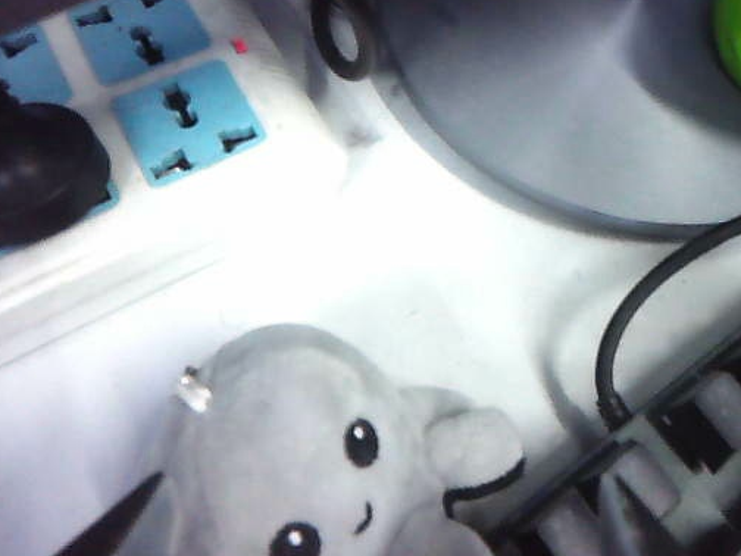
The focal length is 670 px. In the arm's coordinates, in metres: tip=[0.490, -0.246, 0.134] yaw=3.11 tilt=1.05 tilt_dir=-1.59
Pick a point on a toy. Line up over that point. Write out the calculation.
Toy: pixel (300, 464)
Spot straight below the gripper: (399, 519)
Error right in the image: about -0.017 m
Error up in the image: about 0.007 m
Image right, in the arm's axes = (cos(yaw), sin(yaw)) = (cos(3.11), sin(3.11)) = (-1.000, 0.032)
Image up, in the arm's axes = (-sin(yaw), cos(yaw)) = (-0.032, -1.000)
Move = error right * image right + error up * image up = -0.017 * (-1.000, 0.032) + 0.007 * (-0.032, -1.000) = (0.017, -0.008) m
New position = tip + move = (0.490, -0.246) + (0.017, -0.008) = (0.507, -0.254) m
Length of the move = sqrt(0.017^2 + (-0.008)^2) = 0.019 m
Lined up already (within 0.02 m)? 0.019 < 0.02, so yes
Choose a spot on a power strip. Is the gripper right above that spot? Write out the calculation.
Power strip: pixel (246, 189)
Spot straight below the gripper: (399, 519)
Error right in the image: about -0.049 m
Error up in the image: about 0.087 m
Image right, in the arm's axes = (cos(yaw), sin(yaw)) = (cos(3.11), sin(3.11)) = (-1.000, 0.032)
Image up, in the arm's axes = (-sin(yaw), cos(yaw)) = (-0.032, -1.000)
Move = error right * image right + error up * image up = -0.049 * (-1.000, 0.032) + 0.087 * (-0.032, -1.000) = (0.046, -0.089) m
New position = tip + move = (0.490, -0.246) + (0.046, -0.089) = (0.536, -0.335) m
Length of the move = sqrt(0.046^2 + (-0.089)^2) = 0.100 m
Lined up (within 0.02 m)? 0.100 >= 0.02, so no
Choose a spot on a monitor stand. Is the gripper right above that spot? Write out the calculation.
Monitor stand: pixel (546, 30)
Spot straight below the gripper: (399, 519)
Error right in the image: about 0.042 m
Error up in the image: about 0.166 m
Image right, in the arm's axes = (cos(yaw), sin(yaw)) = (cos(3.11), sin(3.11)) = (-1.000, 0.032)
Image up, in the arm's axes = (-sin(yaw), cos(yaw)) = (-0.032, -1.000)
Move = error right * image right + error up * image up = 0.042 * (-1.000, 0.032) + 0.166 * (-0.032, -1.000) = (-0.047, -0.165) m
New position = tip + move = (0.490, -0.246) + (-0.047, -0.165) = (0.443, -0.411) m
Length of the move = sqrt((-0.047)^2 + (-0.165)^2) = 0.172 m
Lined up (within 0.02 m)? 0.172 >= 0.02, so no
